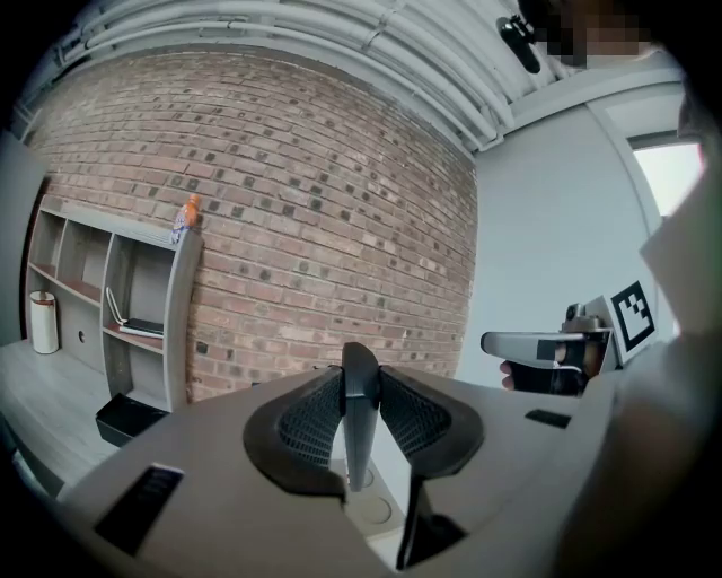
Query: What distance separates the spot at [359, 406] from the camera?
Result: Approximately 0.095 m
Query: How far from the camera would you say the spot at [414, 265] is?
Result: Approximately 0.782 m
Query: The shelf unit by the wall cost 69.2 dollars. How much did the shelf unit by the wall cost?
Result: The shelf unit cost 69.2 dollars.
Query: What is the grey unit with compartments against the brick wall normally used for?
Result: It is normally used for storing and displaying things.
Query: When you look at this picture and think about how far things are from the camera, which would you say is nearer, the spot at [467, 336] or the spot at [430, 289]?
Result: The spot at [430, 289]
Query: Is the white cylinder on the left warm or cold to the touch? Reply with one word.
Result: Unknown
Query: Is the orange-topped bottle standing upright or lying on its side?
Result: Standing upright
